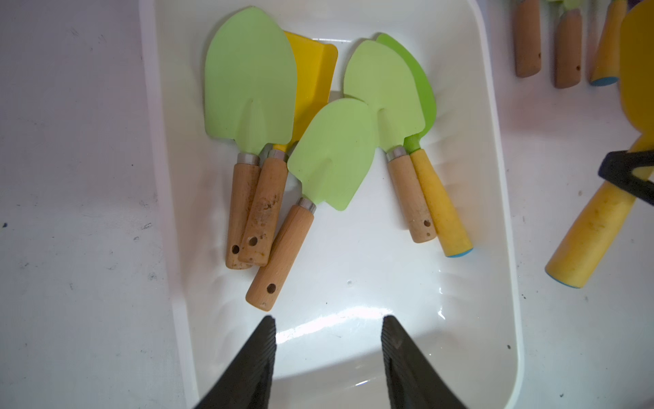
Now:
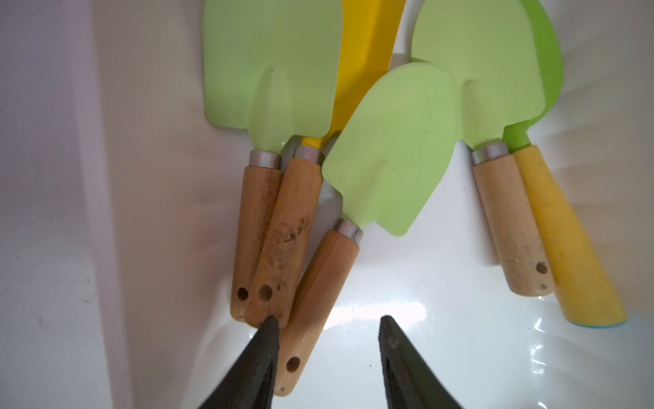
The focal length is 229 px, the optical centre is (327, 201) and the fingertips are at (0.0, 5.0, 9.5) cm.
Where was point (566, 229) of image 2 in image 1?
[439, 199]
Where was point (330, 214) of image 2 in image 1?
[293, 196]
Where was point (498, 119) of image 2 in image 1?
[400, 133]
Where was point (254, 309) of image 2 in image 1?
[246, 251]
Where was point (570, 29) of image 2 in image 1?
[436, 79]
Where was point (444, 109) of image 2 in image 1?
[366, 127]
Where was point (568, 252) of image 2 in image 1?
[441, 212]
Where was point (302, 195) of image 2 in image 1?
[274, 180]
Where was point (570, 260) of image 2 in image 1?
[442, 217]
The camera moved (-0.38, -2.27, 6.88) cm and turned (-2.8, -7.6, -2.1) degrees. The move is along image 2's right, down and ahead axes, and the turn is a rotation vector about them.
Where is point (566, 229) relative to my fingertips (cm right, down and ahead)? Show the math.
Match in image 1: (439, 199)
Lens distortion: small
Corrected for the turn = (439, 199) rotated by (2.8, 7.6, 2.1) degrees = (480, 192)
Shift in x = 480 − 566 = -86 px
Pixels from centre = 480 − 327 = 153 px
Depth = (focal length × move right − pixels from centre × move ahead) / shift = (229 × (-0.38) − 153 × 6.88) / (-86) = (-87.02 − 1052.64) / (-86) = -1139.66 / (-86) = 13.3 cm
Right of the camera = (x − centre x) × depth / focal length = (566 − 327) × 13.3 / 229 = 13.9 cm
Down from the camera = (y − centre y) × depth / focal length = (229 − 201) × 13.3 / 229 = 1.6 cm
From the fingertips = (right, down, depth) − fingertips = (13.9, 1.6, 13.3) − (0.0, 5.0, 9.5) = (13.9, -3.4, 3.8) cm
Between the fingers? no
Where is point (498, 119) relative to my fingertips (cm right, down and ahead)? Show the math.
Match in image 1: (400, 133)
Lens distortion: small
Corrected for the turn = (400, 133) rotated by (2.8, 7.6, 2.1) degrees = (440, 120)
Shift in x = 440 − 498 = -58 px
Pixels from centre = 440 − 327 = 113 px
Depth = (focal length × move right − pixels from centre × move ahead) / shift = (229 × (-0.38) − 113 × 6.88) / (-58) = (-87.02 − 777.44) / (-58) = -864.46 / (-58) = 14.9 cm
Right of the camera ≈ 11.1 cm
Down from the camera ≈ -5.0 cm
From the fingertips = (right, down, depth) − fingertips = (11.1, -5.0, 14.9) − (0.0, 5.0, 9.5) = (11.1, -10.0, 5.4) cm
Between the fingers? no
